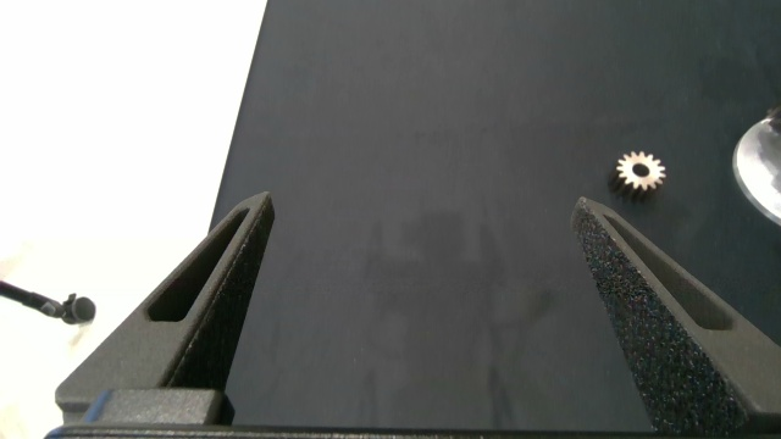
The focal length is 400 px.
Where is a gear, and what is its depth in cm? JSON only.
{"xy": [638, 176], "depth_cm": 38.3}
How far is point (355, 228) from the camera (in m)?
0.413
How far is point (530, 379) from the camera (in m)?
0.330
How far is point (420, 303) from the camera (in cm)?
37.1
